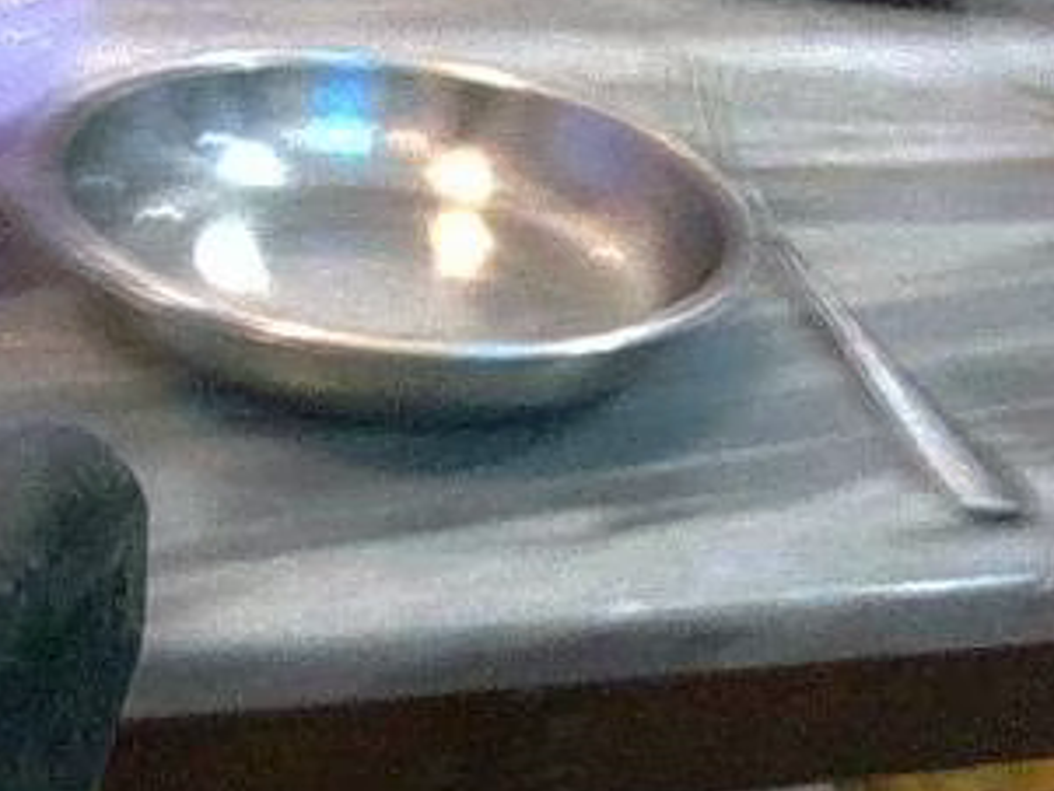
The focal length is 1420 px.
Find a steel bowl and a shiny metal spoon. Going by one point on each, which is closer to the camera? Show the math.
Steel bowl: pixel (344, 229), depth ~ 34.2 cm
Shiny metal spoon: pixel (968, 474), depth ~ 30.5 cm
Depths: 30.5 < 34.2
Closer to the camera: shiny metal spoon
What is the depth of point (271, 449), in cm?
27.6
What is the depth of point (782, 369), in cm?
33.1
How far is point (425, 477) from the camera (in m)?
0.28
